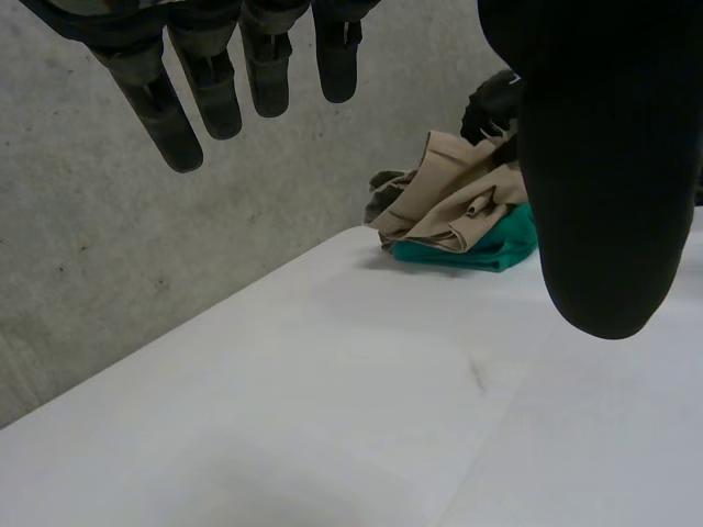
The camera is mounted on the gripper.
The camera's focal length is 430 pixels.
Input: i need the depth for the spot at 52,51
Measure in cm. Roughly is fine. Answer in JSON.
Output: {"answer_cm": 56}
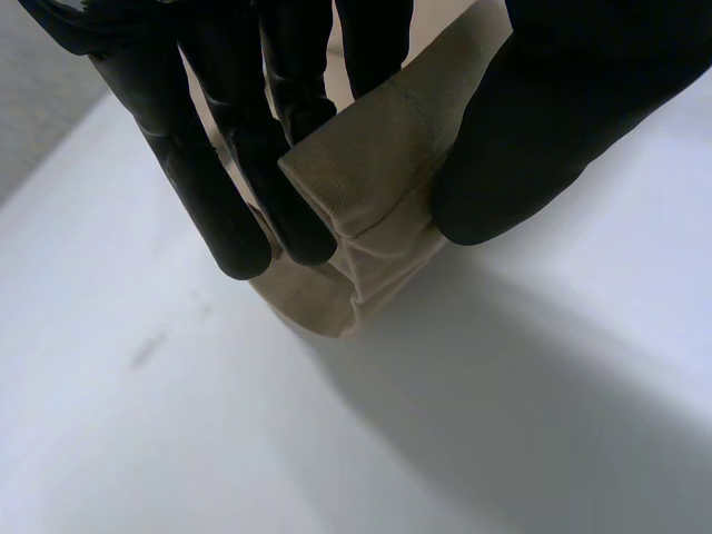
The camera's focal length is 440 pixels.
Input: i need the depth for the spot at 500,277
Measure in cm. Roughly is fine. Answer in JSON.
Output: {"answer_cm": 19}
